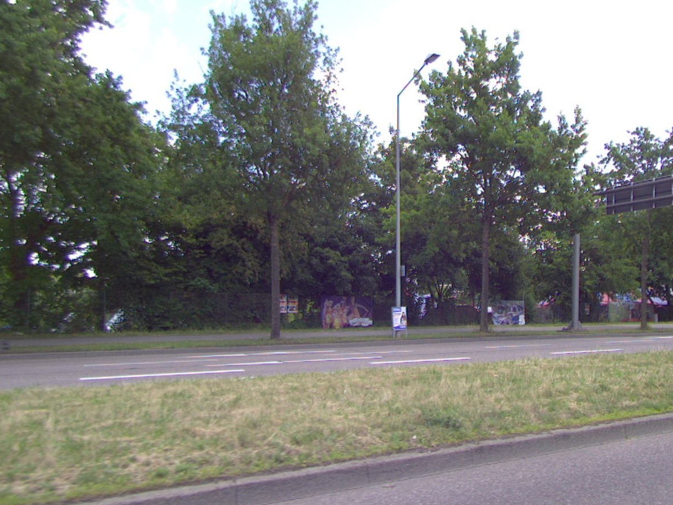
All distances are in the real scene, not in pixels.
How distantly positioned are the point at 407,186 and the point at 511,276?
10.0 m

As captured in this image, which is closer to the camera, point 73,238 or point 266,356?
point 266,356

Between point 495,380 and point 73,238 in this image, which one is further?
point 73,238

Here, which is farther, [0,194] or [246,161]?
[0,194]

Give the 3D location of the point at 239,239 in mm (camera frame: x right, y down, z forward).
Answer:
(-4503, -566, 26985)

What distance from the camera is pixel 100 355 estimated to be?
14.8 m

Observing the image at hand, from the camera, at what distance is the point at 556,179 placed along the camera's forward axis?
22.3 m

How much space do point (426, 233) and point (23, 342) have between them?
61.9 ft

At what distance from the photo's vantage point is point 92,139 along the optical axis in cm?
1730

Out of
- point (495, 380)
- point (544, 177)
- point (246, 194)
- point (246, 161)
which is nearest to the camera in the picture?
point (495, 380)

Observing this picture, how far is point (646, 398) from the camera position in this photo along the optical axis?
19.8ft

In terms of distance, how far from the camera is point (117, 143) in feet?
62.5

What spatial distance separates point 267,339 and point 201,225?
33.7ft

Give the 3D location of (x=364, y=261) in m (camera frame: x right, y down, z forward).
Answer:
(1.47, 0.44, 27.95)

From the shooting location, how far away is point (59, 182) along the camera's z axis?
1965 centimetres

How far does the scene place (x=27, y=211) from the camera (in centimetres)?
2173

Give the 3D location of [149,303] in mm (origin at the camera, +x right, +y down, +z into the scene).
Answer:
(-7799, 2117, 24309)

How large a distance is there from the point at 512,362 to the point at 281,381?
14.0 ft

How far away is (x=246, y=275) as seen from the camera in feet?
90.3

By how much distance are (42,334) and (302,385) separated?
16.6m

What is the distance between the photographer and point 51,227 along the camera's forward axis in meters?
25.9

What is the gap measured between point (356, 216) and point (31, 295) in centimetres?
1483

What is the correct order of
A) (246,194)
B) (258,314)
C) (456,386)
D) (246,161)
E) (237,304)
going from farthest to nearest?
(258,314) > (237,304) > (246,194) > (246,161) > (456,386)
